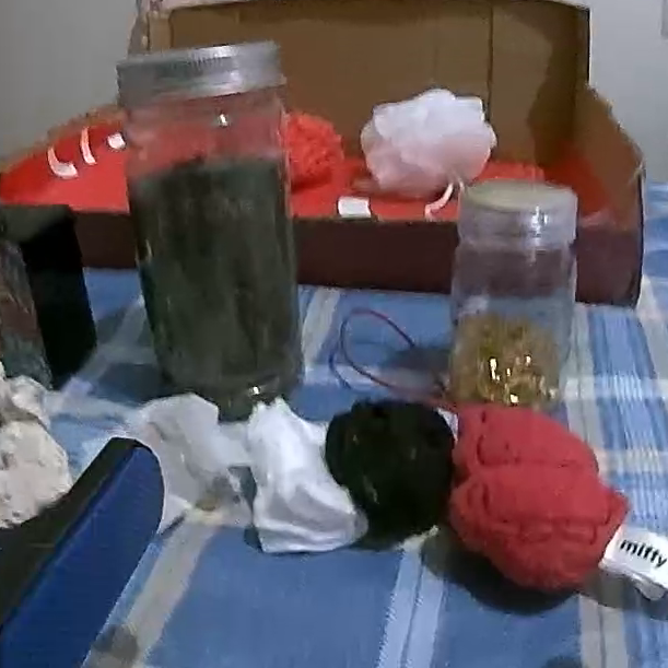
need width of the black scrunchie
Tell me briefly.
Measured across, the black scrunchie comes to 3.4 cm.
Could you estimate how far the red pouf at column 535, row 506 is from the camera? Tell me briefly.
The red pouf at column 535, row 506 is at a depth of 15.5 cm.
